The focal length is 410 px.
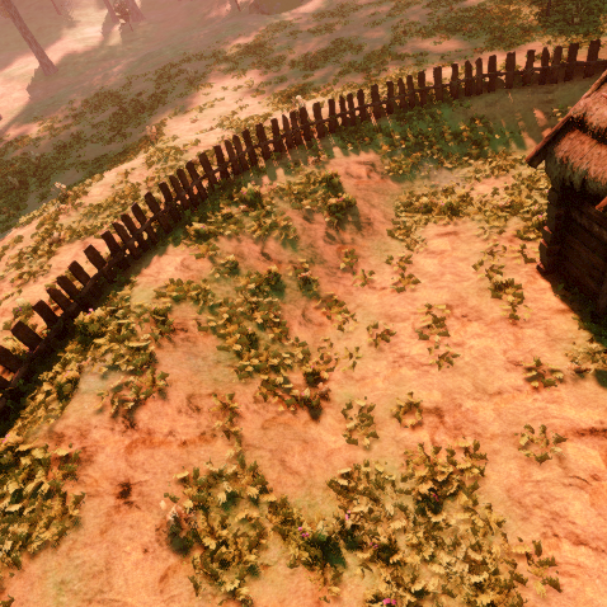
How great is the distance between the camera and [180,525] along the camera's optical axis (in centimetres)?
677

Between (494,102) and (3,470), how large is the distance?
17.8 meters

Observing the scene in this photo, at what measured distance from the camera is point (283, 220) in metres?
12.9

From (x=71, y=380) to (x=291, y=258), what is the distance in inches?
258

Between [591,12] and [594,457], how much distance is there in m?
19.7

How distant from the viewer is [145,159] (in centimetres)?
1642

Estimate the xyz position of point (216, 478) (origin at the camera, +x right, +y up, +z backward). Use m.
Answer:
(-1.58, -3.17, -7.55)

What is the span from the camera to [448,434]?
8356mm

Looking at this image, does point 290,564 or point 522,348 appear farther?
point 522,348

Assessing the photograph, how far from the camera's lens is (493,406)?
8465 millimetres

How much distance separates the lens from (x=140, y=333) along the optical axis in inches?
364

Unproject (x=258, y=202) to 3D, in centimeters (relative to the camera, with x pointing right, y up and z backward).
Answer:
(-146, 333, -1323)

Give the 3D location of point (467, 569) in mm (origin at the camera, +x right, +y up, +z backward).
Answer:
(2723, -4378, -6802)

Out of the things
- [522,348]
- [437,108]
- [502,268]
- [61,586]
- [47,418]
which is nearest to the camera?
[61,586]

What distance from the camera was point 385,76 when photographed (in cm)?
1875

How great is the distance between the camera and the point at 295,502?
780 centimetres

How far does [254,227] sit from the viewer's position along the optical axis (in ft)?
41.3

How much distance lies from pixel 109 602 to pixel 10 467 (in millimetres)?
2967

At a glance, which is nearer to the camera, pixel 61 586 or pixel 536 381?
pixel 61 586

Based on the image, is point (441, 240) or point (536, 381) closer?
point (536, 381)

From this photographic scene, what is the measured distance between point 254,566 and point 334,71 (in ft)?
75.6

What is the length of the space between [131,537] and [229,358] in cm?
407

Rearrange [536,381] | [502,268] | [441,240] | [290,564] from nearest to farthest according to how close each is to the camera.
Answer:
[290,564] → [536,381] → [502,268] → [441,240]
